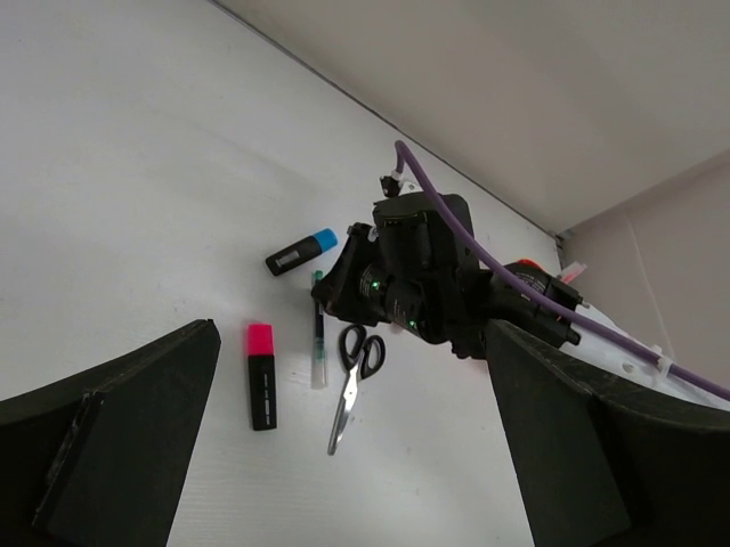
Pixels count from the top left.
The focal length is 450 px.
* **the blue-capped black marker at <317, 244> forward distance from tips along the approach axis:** 29.7 centimeters
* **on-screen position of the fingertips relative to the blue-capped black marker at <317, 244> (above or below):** Below
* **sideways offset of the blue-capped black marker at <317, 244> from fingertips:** Left 5.5 centimeters
